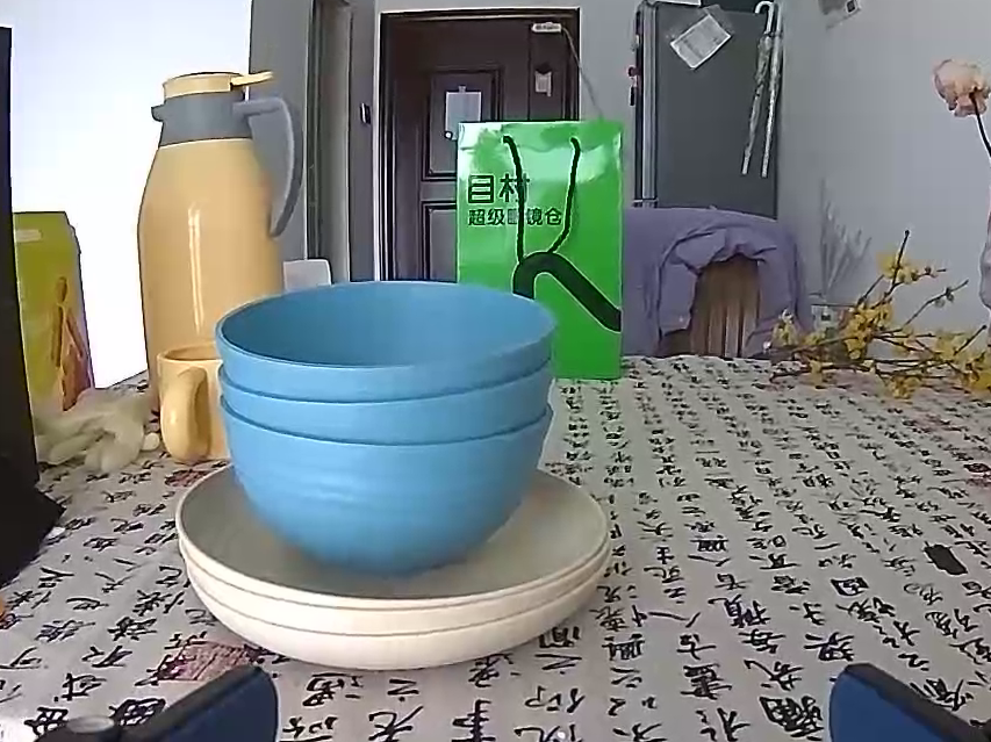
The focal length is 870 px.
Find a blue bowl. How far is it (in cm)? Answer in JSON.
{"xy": [382, 510], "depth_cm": 33.1}
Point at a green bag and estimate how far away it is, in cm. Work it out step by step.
Pixel: (537, 186)
Edges: (457, 249), (620, 249)
Size in pixels = 620 - 457 = 163 px
Physical size: about 17.1 cm
Depth = focal length * physical size / size in pixels = 870 * 17.1 / 163 = 91.3 cm
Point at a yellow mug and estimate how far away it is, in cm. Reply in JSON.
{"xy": [188, 369], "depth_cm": 58.9}
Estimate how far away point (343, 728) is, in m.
0.30
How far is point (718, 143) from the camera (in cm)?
333.9
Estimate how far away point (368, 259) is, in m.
4.92
